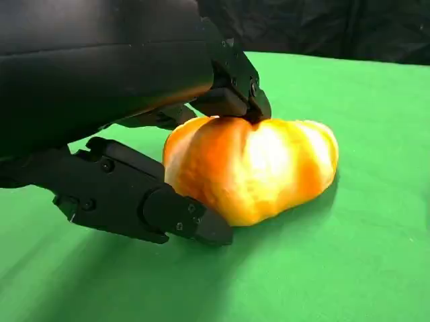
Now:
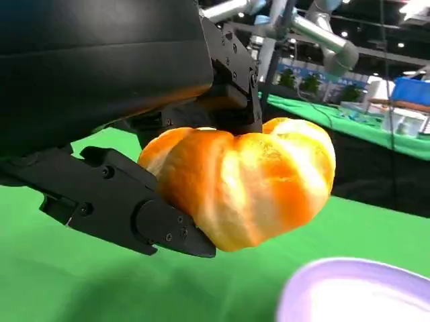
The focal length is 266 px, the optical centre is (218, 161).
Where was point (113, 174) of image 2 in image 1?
on the gripper
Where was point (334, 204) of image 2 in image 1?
out of view
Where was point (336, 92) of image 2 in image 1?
out of view
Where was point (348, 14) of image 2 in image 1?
out of view
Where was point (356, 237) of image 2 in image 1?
out of view
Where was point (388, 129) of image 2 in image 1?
out of view
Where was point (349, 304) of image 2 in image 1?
out of view
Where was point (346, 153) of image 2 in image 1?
out of view
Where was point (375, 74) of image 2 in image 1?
out of view
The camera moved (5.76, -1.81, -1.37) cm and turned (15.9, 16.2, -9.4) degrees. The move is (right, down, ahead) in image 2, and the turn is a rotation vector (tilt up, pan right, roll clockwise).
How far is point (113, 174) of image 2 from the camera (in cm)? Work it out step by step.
Same point in image 1: it moves with the camera, so can't triangulate
Depth ~ 8.6 cm
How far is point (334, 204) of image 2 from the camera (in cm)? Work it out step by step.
Same point in image 1: out of view, so can't triangulate
Depth ~ 40.2 cm
